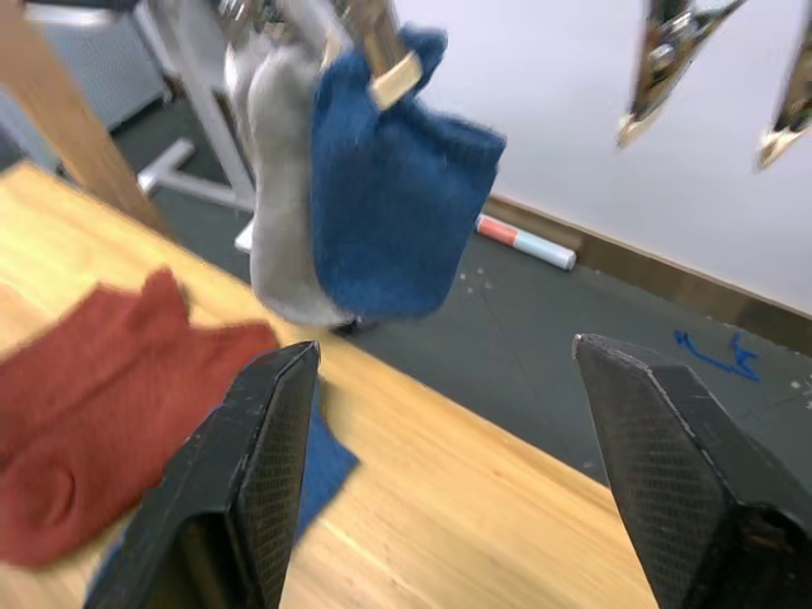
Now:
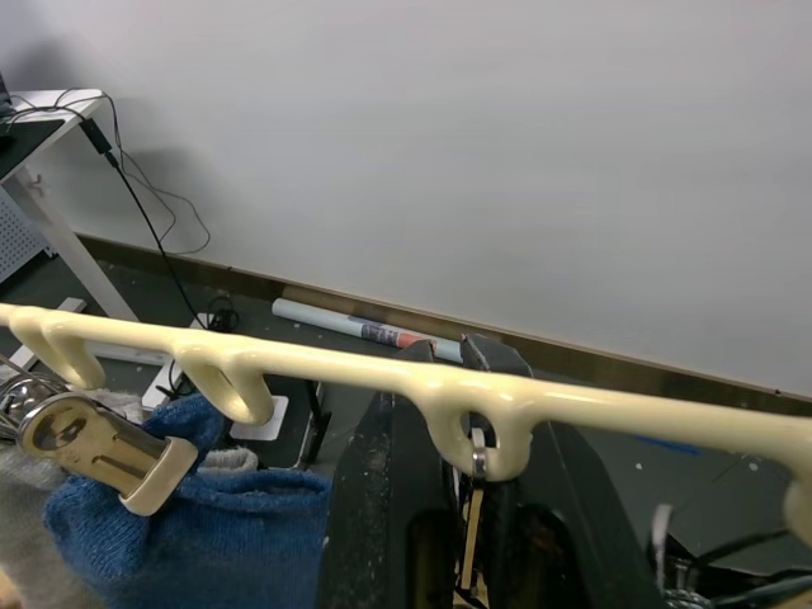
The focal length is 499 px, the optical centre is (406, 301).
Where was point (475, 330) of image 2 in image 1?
[557, 226]
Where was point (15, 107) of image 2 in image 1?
out of view
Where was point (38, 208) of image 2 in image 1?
[175, 38]
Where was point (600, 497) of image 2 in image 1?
on the gripper
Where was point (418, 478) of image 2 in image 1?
on the gripper
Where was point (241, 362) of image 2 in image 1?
moved
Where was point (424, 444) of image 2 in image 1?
on the gripper
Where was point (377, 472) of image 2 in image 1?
on the gripper
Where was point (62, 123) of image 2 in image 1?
out of view
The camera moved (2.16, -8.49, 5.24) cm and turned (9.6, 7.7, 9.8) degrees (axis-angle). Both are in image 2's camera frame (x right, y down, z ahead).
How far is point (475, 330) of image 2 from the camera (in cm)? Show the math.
Match in image 1: (557, 226)
Lens distortion: small
Corrected for the turn = (557, 226) rotated by (-9.6, -7.7, -9.8) degrees = (478, 293)
Disparity in y = 293 - 330 = -37 px
Pixels from centre = 293 - 301 = -8 px
Depth = (focal length × move down - pixels from centre × move ahead) / disparity = (499 × (-8.49) - (-8) × 5.24) / (-37) = (-4236.51 - (-41.92)) / (-37) = -4194.59 / (-37) = 113.4 cm
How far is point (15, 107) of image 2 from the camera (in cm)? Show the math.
Match in image 1: out of view, so can't triangulate
Depth ≈ 95.4 cm
